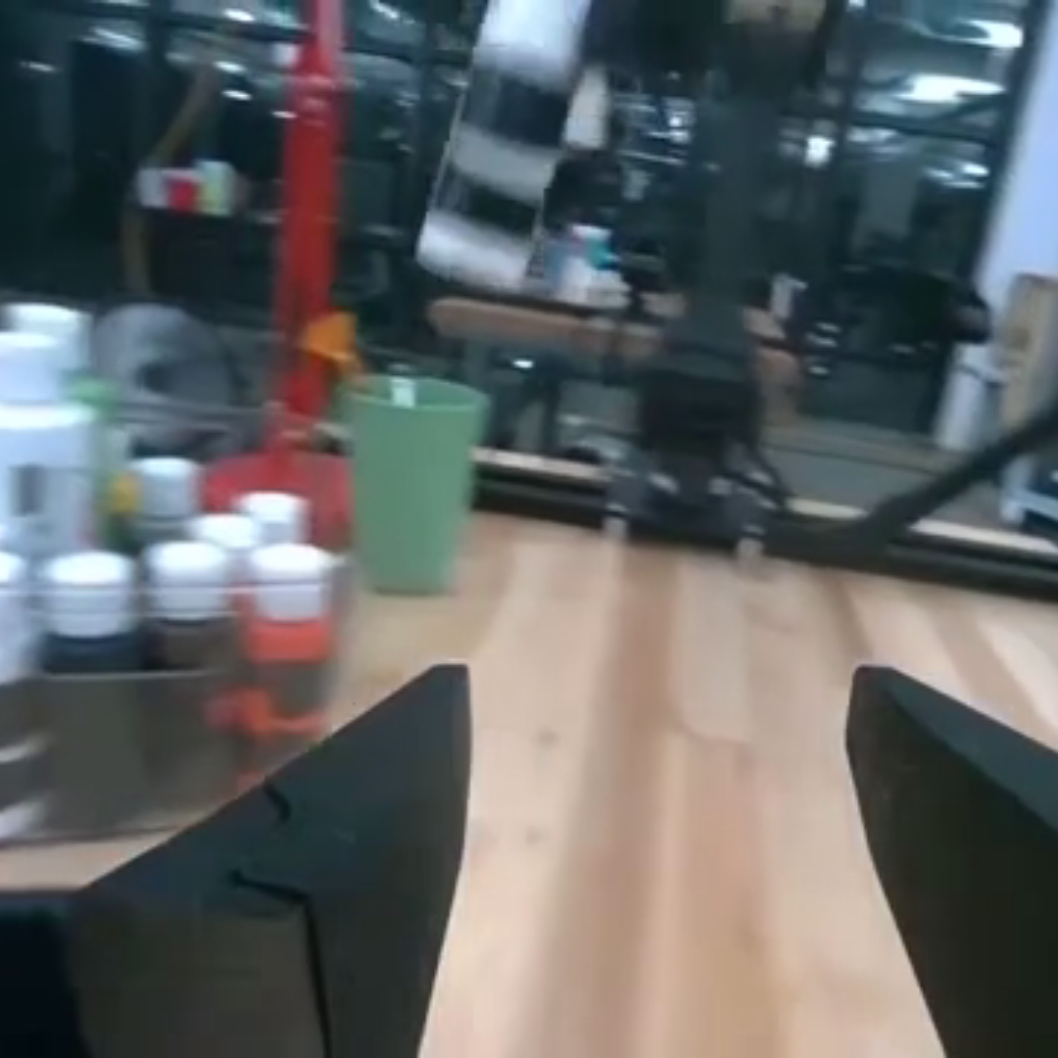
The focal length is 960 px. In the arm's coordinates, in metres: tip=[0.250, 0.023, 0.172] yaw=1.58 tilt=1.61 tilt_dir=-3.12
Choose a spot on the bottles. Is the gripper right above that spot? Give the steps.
Bottles: at (92, 636)
Where the gripper would land: below the picture
Gap right in the picture ≈ -0.172 m
Gap up in the picture ≈ 0.199 m
Picture right, in the arm's axes = (cos(yaw), sin(yaw)) = (cos(1.58), sin(1.58)) = (-0.009, 1.000)
Picture up, in the arm's axes = (-sin(yaw), cos(yaw)) = (-1.000, -0.009)
Move = gap right * picture right + gap up * picture up = -0.172 * (-0.009, 1.000) + 0.199 * (-1.000, -0.009) = (-0.197, -0.174) m
Target = tip + move = (0.250, 0.023) + (-0.197, -0.174) = (0.053, -0.151) m
Length of the move = sqrt((-0.197)^2 + (-0.174)^2) = 0.263 m
Lined up (within 0.02 m)? 0.263 >= 0.02, so no
